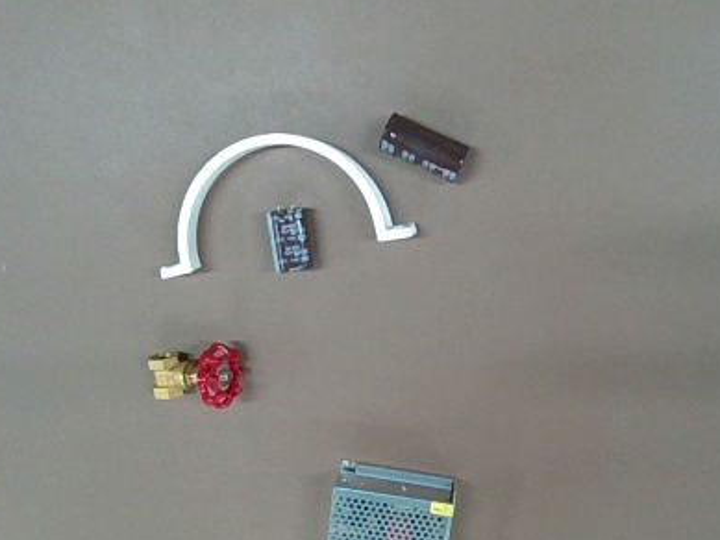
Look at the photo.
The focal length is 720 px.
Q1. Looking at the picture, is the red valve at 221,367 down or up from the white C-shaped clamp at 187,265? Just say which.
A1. down

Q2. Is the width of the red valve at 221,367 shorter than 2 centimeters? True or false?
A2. false

